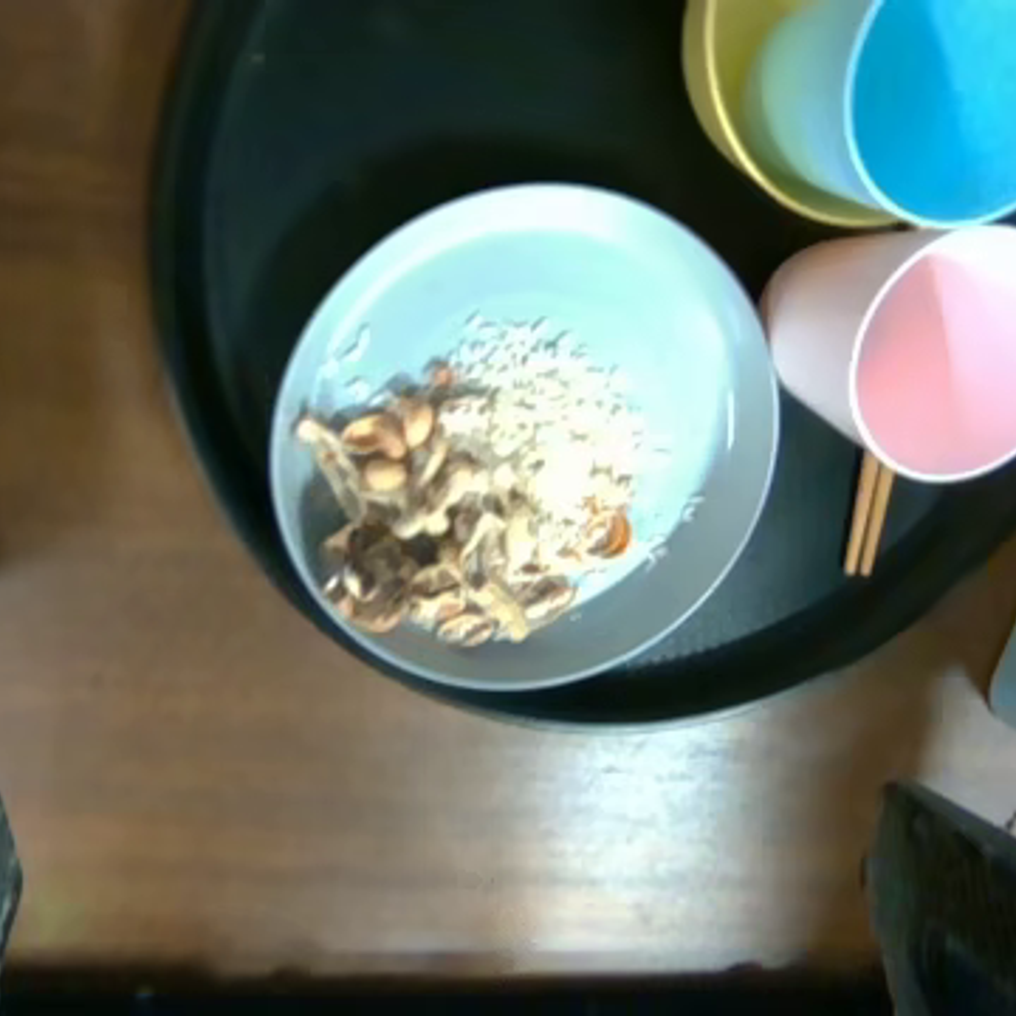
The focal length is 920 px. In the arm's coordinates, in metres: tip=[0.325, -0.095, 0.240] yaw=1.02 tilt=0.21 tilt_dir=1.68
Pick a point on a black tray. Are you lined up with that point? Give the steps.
Black tray: at (362, 108)
Where the gripper would land: (329, 389)
Offset right in the image ~ 0.014 m
Offset up in the image ~ 0.091 m
Image right, in the arm's axes = (cos(yaw), sin(yaw)) = (cos(1.02), sin(1.02)) = (0.523, 0.852)
Image up, in the arm's axes = (-sin(yaw), cos(yaw)) = (-0.852, 0.523)
Move = offset right * image right + offset up * image up = 0.014 * (0.523, 0.852) + 0.091 * (-0.852, 0.523) = (-0.070, 0.060) m
New position = tip + move = (0.325, -0.095) + (-0.070, 0.060) = (0.255, -0.035) m
Distance to move = sqrt((-0.070)**2 + 0.060**2) = 0.092 m
Lined up (within 0.02 m)? 0.092 >= 0.02, so no
